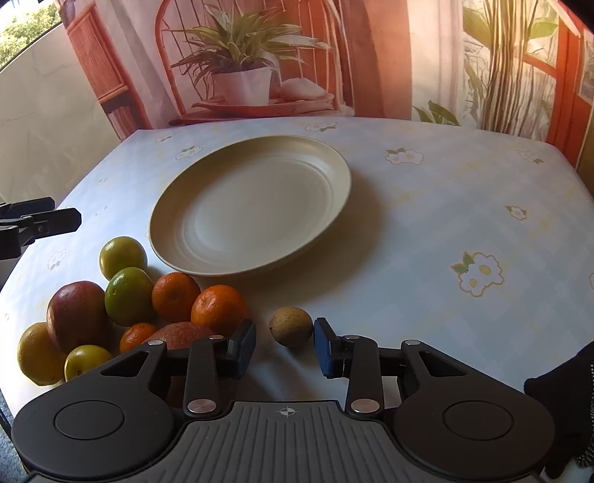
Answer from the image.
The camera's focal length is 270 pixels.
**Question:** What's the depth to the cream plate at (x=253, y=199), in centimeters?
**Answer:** That's 26.7 centimeters.

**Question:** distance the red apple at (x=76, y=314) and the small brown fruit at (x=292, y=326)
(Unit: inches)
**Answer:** About 6.5 inches apart.

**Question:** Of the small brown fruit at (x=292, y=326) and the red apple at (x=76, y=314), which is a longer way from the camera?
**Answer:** Farther: the red apple

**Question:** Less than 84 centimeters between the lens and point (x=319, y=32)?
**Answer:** Yes.

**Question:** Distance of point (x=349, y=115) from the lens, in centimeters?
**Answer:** Point (x=349, y=115) sits about 46.8 centimeters away.

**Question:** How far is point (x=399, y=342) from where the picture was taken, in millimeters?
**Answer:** It's about 159 millimeters away.

